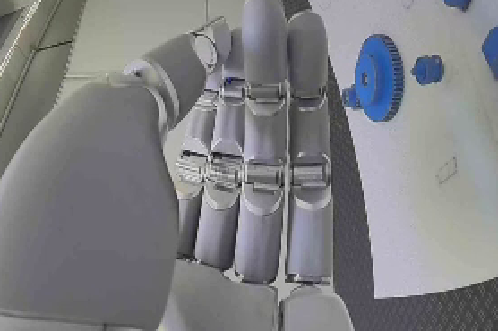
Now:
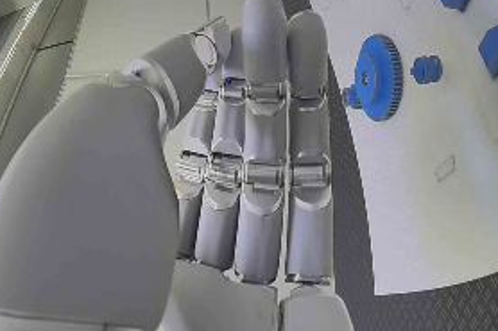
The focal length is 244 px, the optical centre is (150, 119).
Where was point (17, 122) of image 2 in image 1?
[16, 122]
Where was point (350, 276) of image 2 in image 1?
[349, 278]
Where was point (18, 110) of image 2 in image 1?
[17, 110]
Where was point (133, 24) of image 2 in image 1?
[132, 24]
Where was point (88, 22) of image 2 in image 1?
[87, 22]
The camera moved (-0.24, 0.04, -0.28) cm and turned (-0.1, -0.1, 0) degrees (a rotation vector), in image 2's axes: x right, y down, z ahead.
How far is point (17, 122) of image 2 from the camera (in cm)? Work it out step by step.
Same point in image 1: (16, 122)
Lens distortion: too large to triangulate
Depth by eye ≈ 157.6 cm
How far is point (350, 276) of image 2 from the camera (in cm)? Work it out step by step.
Same point in image 1: (349, 278)
Lens distortion: too large to triangulate
Depth by eye ≈ 23.8 cm
